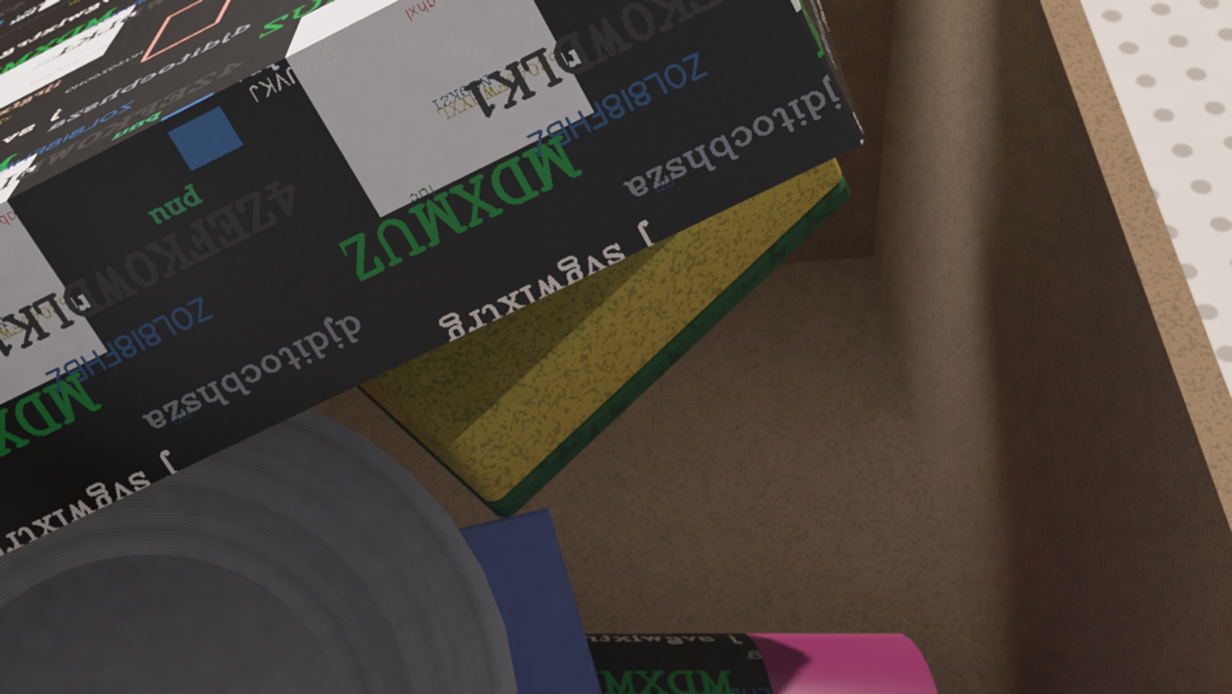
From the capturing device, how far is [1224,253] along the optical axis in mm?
1679

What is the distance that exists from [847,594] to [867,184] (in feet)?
0.472

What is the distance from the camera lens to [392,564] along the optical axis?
1.484 ft

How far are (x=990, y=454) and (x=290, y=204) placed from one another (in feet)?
0.969

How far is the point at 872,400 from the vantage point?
2.329 feet

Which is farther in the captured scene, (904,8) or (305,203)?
(904,8)

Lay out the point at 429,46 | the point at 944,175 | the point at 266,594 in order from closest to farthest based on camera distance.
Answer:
the point at 429,46 < the point at 266,594 < the point at 944,175

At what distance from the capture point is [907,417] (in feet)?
2.312

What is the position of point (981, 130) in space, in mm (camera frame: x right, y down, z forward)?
(93, -55, 571)

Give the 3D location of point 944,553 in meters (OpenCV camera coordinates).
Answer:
(0.098, 0.061, 0.668)

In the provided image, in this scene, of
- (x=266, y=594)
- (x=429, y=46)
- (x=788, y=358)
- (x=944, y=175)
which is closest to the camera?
(x=429, y=46)

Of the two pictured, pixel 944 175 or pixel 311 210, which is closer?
pixel 311 210

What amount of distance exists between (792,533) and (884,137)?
13.2cm

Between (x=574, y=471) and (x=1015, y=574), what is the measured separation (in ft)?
0.541

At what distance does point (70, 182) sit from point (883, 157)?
41.1 cm

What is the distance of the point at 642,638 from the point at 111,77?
0.214 m

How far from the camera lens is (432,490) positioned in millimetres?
689

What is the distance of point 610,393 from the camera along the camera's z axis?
505mm

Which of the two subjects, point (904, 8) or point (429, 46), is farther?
point (904, 8)

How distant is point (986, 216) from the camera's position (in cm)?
57.5

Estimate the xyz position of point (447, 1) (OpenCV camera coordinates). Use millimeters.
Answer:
(-25, -51, 332)

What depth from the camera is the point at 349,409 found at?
0.712 m

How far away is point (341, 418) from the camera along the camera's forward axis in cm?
71.0
